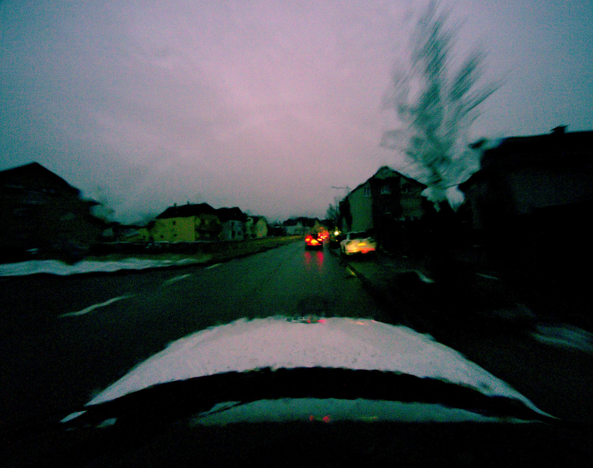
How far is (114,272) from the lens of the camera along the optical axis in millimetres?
8763

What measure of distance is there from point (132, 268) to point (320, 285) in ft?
26.7

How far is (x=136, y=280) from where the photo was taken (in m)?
7.45

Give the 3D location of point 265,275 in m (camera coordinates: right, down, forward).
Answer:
(-1.31, 1.58, 8.30)

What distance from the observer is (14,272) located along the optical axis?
899 centimetres

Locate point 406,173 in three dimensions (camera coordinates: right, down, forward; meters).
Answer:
(2.48, -1.36, 5.21)

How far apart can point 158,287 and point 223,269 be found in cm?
334

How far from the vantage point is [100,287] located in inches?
260

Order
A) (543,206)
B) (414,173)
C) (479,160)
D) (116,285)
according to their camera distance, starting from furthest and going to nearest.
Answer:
(543,206) > (116,285) > (414,173) > (479,160)

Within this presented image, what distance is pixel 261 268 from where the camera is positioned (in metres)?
9.76

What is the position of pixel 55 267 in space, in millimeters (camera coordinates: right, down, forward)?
(-10762, 1527, 9747)

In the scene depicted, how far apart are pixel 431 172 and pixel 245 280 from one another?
6.06 meters

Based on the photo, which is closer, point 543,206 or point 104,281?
point 104,281

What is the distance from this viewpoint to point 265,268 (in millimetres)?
9851

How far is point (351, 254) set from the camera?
42.5 ft

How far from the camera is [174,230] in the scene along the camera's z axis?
52.4 meters

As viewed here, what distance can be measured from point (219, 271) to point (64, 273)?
579 cm

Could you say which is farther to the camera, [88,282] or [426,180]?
[88,282]

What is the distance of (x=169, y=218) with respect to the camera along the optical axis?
5294cm

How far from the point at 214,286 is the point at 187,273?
2.85 metres

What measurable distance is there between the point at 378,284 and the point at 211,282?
5.18 metres

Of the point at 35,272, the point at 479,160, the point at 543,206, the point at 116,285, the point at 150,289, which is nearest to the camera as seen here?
the point at 479,160

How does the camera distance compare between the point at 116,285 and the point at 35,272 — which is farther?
the point at 35,272
